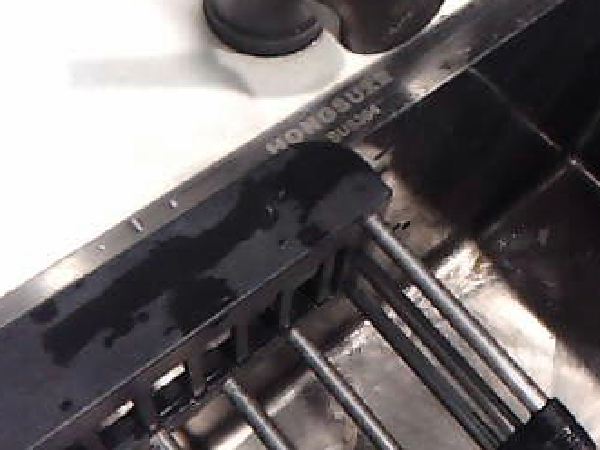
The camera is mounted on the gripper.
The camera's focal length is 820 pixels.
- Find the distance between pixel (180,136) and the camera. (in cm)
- 30 cm.
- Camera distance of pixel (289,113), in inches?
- 12 in.
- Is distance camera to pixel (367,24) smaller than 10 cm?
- No.
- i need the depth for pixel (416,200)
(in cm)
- 39 cm.
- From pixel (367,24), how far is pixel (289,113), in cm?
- 8 cm.
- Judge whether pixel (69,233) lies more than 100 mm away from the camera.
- Yes.
